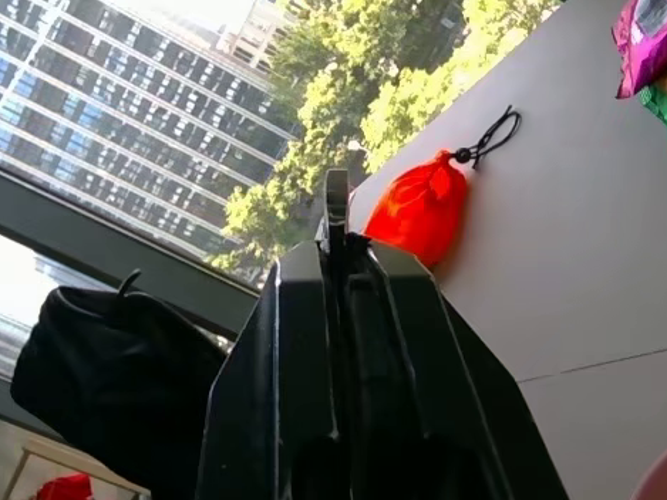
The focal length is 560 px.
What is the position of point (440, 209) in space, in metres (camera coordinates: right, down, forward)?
(0.098, -0.038, 0.536)

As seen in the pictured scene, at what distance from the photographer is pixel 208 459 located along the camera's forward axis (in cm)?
6.1

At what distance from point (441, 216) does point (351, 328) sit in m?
0.475

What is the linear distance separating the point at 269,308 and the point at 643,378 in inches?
11.61

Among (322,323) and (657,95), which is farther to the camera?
(657,95)

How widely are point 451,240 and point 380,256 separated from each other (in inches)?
18.74

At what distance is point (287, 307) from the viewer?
7.0cm

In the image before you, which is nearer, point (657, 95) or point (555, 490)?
point (555, 490)

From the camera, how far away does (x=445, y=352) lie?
2.67 inches

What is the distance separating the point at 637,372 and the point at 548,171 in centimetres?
19.8

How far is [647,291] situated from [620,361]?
0.042 meters

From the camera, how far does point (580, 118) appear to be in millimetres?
456

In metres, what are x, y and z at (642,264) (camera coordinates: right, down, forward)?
(0.176, 0.008, 0.343)

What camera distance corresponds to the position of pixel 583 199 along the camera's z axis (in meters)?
0.412

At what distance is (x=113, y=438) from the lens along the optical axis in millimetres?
1021

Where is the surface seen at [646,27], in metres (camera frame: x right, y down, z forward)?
(0.194, -0.139, 0.363)

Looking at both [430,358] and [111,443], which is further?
[111,443]

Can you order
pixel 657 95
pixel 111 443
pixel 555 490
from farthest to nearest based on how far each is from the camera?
pixel 111 443 > pixel 657 95 > pixel 555 490

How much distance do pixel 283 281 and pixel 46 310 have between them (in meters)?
1.088

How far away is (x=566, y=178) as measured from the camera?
0.440 metres

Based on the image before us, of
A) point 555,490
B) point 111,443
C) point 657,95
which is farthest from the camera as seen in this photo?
point 111,443

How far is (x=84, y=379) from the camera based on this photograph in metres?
0.968

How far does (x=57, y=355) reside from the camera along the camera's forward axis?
1.008 metres
